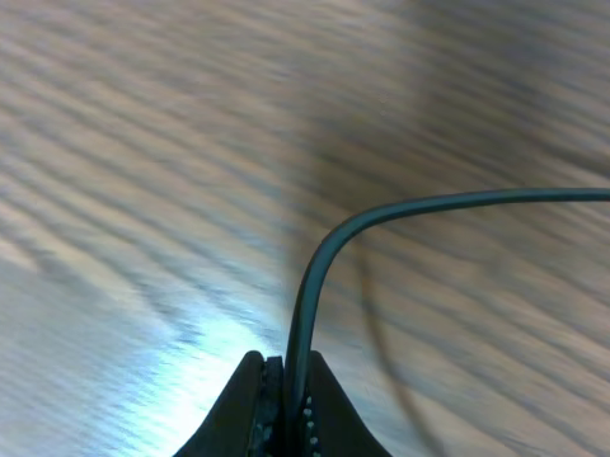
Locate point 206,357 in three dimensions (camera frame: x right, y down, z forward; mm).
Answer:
(-38, 49, 155)

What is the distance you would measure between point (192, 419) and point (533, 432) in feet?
0.41

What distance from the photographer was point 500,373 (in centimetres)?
15.1

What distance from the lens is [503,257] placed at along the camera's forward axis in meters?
0.15

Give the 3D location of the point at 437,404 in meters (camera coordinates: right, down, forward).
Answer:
(0.048, 0.064, 0.152)

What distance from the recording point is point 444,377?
5.97 inches

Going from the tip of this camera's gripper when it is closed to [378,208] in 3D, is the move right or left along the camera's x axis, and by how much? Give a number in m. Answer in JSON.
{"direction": "right", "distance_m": 0.032}

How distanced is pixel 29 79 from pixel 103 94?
0.03m

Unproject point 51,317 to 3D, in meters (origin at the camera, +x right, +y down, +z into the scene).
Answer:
(-0.101, 0.036, 0.158)

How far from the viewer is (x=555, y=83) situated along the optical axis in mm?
148

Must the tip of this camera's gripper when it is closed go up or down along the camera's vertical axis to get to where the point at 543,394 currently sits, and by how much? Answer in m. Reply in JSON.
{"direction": "down", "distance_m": 0.025}

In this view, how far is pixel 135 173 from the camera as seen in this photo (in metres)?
0.15

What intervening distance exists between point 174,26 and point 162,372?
133 mm

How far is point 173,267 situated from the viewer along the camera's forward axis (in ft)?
0.51

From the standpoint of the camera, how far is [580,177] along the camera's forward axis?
149mm

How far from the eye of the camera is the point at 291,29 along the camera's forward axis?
15.2 cm

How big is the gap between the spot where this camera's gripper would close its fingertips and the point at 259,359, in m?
0.01

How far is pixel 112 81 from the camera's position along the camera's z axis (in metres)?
0.15

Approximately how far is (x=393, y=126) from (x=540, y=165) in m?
0.05

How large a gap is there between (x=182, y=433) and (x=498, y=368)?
0.12 m

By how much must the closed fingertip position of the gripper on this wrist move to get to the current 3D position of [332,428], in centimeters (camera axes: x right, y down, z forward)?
(1.0, -0.4, -3.3)

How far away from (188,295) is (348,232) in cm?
6.5
